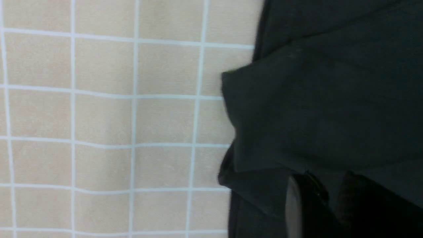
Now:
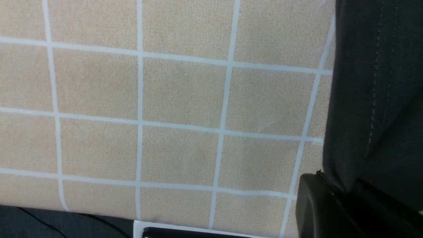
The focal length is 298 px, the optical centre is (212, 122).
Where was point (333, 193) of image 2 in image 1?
on the gripper
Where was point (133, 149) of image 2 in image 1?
out of view
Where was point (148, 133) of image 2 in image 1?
out of view
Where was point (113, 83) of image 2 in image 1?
out of view
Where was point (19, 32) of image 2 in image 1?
out of view
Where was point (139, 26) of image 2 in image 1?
out of view
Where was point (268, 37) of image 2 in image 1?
out of view
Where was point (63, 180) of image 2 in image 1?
out of view
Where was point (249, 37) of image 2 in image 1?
out of view
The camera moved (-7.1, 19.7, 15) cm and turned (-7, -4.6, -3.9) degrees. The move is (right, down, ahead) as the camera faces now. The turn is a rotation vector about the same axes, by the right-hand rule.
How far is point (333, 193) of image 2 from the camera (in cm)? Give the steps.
Same point in image 1: it moves with the camera, so can't triangulate
Depth by eye ≈ 10.0 cm
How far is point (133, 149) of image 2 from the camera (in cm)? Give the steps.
Same point in image 1: out of view, so can't triangulate
Depth by eye ≈ 18.2 cm
